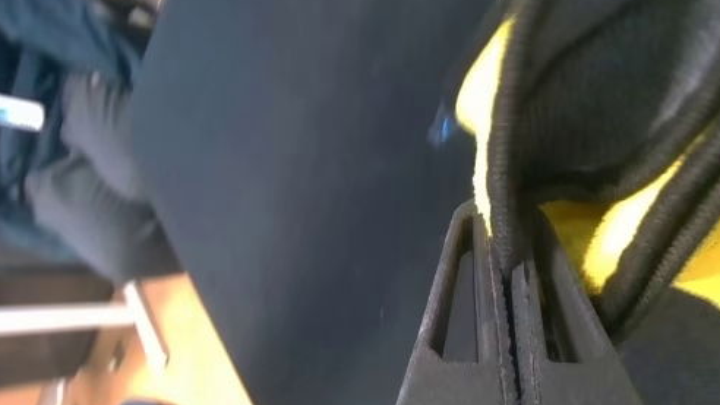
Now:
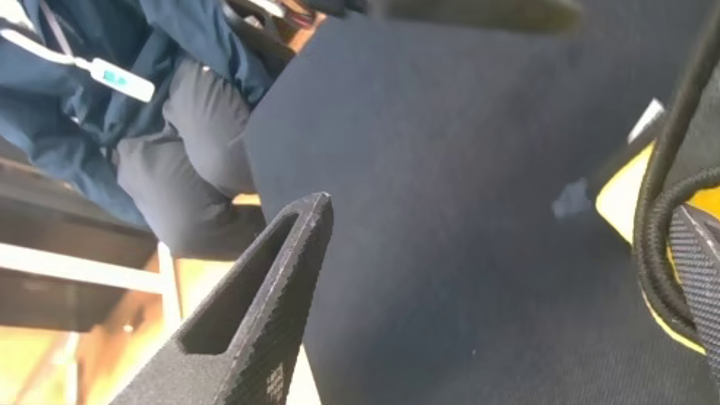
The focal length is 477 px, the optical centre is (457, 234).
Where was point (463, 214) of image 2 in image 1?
[341, 169]
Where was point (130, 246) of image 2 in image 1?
[88, 283]
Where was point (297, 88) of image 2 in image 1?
[161, 73]
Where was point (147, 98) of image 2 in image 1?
[39, 126]
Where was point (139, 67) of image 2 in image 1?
[20, 91]
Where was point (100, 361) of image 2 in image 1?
[93, 403]
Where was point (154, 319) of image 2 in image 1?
[135, 351]
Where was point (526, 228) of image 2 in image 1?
[404, 169]
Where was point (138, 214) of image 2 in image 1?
[69, 248]
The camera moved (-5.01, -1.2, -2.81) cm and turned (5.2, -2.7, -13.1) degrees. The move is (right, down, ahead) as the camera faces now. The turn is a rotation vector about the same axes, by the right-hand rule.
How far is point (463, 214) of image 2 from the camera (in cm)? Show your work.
Same point in image 1: (341, 169)
Lens distortion: small
Corrected for the turn = (341, 169) rotated by (-5.2, 2.7, 13.1) degrees = (378, 191)
Disparity in x = 378 - 463 = -85 px
Pixels from centre = 378 - 457 = -79 px
Depth = (focal length * move right - pixels from centre * move ahead) / disparity = (477 * (-5.01) - (-79) * (-2.81)) / (-85) = (-2389.77 - 221.99) / (-85) = -2611.76 / (-85) = 30.7 cm
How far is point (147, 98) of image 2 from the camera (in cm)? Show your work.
Same point in image 1: (39, 126)
Lens distortion: small
Corrected for the turn = (39, 126) rotated by (-5.2, 2.7, 13.1) degrees = (114, 90)
Disparity in x = 114 - 147 = -33 px
Pixels from centre = 114 - 457 = -343 px
Depth = (focal length * move right - pixels from centre * move ahead) / disparity = (477 * (-5.01) - (-343) * (-2.81)) / (-33) = (-2389.77 - 963.83) / (-33) = -3353.6 / (-33) = 101.6 cm
